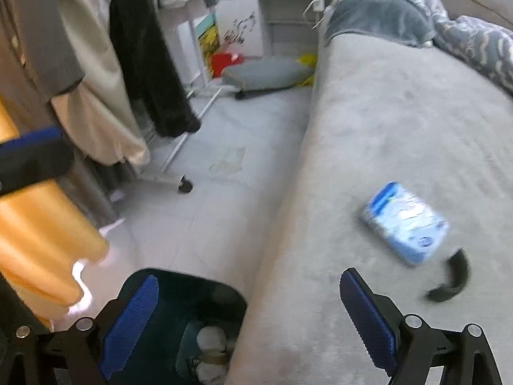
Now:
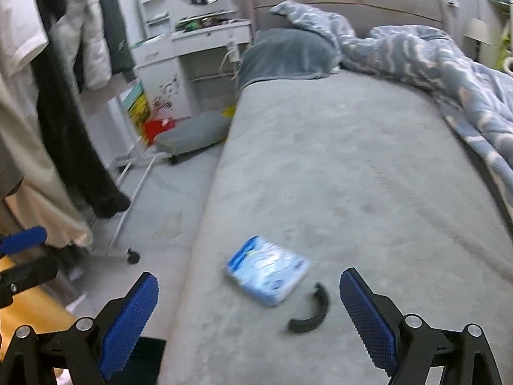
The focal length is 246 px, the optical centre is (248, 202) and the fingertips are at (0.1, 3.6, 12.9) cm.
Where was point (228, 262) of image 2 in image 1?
[369, 204]
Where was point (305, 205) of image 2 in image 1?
[431, 164]
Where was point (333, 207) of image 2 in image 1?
[455, 174]
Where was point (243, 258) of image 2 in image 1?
[385, 203]
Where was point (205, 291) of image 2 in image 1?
[331, 236]
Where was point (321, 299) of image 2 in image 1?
[459, 268]
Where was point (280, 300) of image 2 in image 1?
[425, 261]
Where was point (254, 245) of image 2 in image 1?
[394, 191]
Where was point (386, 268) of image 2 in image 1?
[497, 252]
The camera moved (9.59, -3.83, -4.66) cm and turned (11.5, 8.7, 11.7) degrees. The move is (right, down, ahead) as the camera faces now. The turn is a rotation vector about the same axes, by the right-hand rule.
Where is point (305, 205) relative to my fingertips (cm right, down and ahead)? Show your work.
Match in image 1: (431, 164)
Lens distortion: too large to triangulate
Estimated depth ≈ 31.4 cm
Right of the camera = (x - centre x) × depth / focal length = (305 - 248) × 31.4 / 246 = 7.3 cm
Down from the camera = (y - centre y) × depth / focal length = (205 - 202) × 31.4 / 246 = 0.4 cm
Offset = (right, down, depth) - fingertips = (7.3, 0.4, 31.4) - (0.1, 3.6, 12.9) = (7.2, -3.2, 18.5) cm
Between the fingers? no
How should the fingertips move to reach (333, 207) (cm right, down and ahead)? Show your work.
Match in image 1: (455, 174)
Lens distortion: too large to triangulate
Estimated depth ≈ 30.3 cm
Right of the camera ≈ 11.0 cm
Down from the camera ≈ 0.6 cm
Offset = (right, down, depth) - fingertips = (11.0, 0.6, 30.3) - (0.1, 3.6, 12.9) = (10.9, -3.0, 17.4) cm
Between the fingers? no
